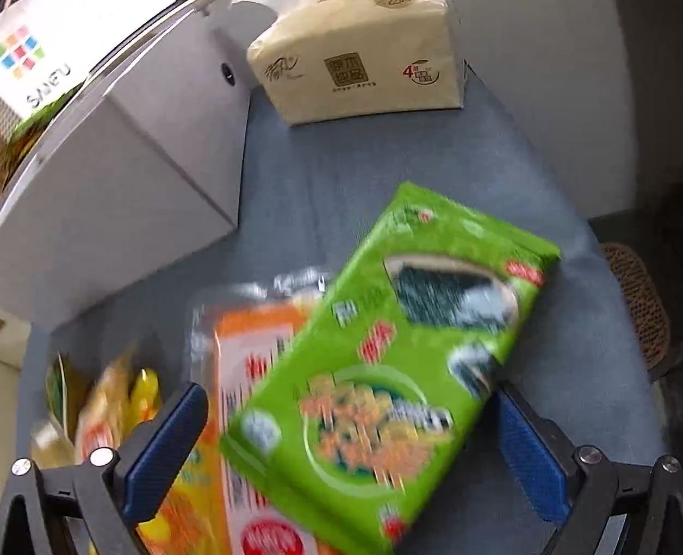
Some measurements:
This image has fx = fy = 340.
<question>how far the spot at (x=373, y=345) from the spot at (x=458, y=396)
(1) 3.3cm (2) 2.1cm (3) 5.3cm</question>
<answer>1</answer>
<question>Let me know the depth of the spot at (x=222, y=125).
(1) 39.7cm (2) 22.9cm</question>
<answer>2</answer>
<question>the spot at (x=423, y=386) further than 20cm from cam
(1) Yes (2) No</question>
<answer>2</answer>
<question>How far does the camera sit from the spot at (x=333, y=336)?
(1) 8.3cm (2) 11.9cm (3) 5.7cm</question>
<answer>2</answer>
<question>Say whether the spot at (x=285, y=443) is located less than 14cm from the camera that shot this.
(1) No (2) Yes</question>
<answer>2</answer>
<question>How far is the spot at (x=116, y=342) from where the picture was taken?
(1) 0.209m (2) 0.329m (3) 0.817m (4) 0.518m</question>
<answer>1</answer>
